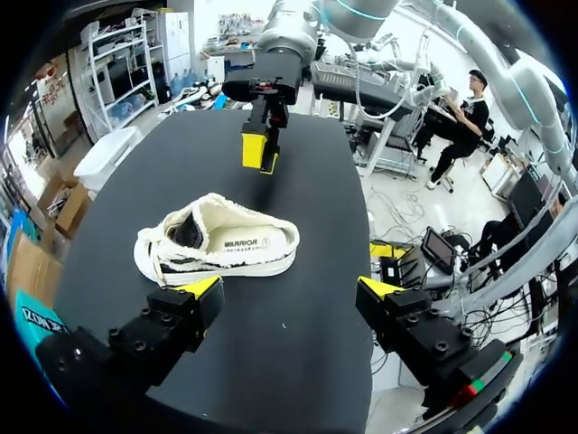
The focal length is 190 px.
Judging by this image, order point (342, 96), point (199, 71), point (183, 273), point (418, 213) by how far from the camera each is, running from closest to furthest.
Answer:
1. point (183, 273)
2. point (342, 96)
3. point (418, 213)
4. point (199, 71)

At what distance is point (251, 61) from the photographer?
3.152 m

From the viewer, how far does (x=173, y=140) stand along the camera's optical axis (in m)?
0.471

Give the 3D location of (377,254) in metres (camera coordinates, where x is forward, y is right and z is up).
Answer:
(1.092, 0.547, -0.264)

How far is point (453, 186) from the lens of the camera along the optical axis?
177.5cm

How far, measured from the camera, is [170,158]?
1.368 feet

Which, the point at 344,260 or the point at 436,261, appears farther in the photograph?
the point at 436,261

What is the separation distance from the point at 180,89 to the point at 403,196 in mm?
3828

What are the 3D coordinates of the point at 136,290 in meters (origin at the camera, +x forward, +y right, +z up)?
(0.220, -0.256, -0.130)

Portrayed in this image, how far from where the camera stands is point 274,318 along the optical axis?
0.234 meters

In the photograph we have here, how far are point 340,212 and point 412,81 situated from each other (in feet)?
6.026

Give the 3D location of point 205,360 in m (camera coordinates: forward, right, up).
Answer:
(0.182, -0.116, -0.201)

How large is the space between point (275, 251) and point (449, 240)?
1.565 metres

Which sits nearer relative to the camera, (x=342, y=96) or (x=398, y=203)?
(x=342, y=96)

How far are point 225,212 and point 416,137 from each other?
2.194 m

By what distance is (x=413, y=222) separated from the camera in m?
1.363

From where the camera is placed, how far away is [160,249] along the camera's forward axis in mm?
197

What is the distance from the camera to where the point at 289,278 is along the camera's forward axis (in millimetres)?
272

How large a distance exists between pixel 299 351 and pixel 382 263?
0.960 m

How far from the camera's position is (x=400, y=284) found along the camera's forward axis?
920 mm

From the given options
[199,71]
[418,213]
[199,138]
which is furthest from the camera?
[199,71]

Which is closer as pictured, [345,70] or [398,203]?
[345,70]

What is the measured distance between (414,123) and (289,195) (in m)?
1.761
